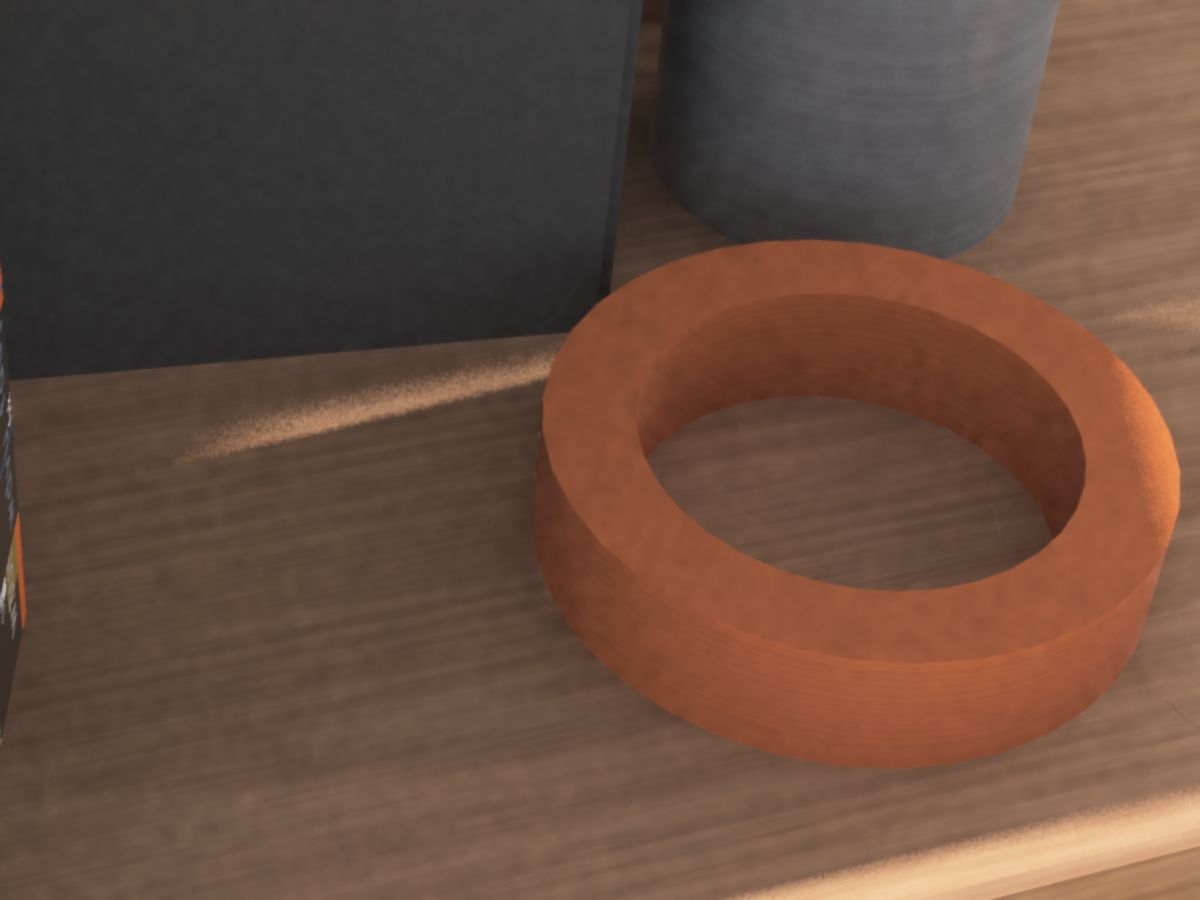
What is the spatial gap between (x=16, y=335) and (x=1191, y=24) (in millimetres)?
281

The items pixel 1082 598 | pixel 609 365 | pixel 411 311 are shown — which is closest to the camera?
pixel 1082 598

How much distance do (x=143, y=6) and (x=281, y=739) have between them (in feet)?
0.40

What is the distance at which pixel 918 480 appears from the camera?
0.48m

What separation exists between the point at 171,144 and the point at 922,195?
0.15 m

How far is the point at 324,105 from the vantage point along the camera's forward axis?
45.9 centimetres

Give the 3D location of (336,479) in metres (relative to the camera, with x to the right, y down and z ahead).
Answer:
(-0.046, 0.005, 0.470)

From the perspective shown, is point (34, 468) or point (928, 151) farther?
point (928, 151)

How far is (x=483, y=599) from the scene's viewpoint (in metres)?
0.45

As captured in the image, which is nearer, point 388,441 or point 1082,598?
point 1082,598

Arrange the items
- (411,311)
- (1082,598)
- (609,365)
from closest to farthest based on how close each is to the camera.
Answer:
1. (1082,598)
2. (609,365)
3. (411,311)

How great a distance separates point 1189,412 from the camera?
50.4cm

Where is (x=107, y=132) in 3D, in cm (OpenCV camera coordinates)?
(-8.2, -5.3, 45.2)

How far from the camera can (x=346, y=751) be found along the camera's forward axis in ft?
1.39

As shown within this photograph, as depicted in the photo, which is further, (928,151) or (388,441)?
(928,151)

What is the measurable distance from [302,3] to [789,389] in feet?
0.38

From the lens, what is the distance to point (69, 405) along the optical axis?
478 millimetres

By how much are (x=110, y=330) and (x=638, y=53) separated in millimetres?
152

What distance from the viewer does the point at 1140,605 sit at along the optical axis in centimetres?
43.9

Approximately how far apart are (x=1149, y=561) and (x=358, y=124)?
152 millimetres

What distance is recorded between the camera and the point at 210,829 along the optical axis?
40.8cm

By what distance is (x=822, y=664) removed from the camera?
1.363ft

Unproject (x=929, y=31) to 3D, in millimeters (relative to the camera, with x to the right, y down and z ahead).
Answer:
(60, -76, 493)
